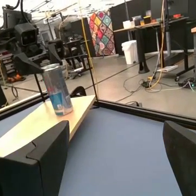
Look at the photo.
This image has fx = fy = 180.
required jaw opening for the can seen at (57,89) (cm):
5
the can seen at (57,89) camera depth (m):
0.45
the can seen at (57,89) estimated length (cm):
14
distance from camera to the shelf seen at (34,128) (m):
0.46
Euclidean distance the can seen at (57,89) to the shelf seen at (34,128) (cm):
12
